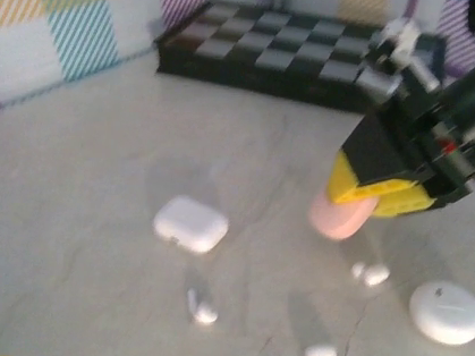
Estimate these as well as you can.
Which direction, right or left, gets the closed white oblong case located at (191,223) over to the round white case located at (446,312)?
A) left
B) right
B

Measured from the closed white oblong case located at (191,223), is the round white case located at (446,312) up or down in the camera frame?
A) up
B) down
B

Does the closed white oblong case located at (191,223) span less than 4 cm in width?
A) Yes
B) No
B

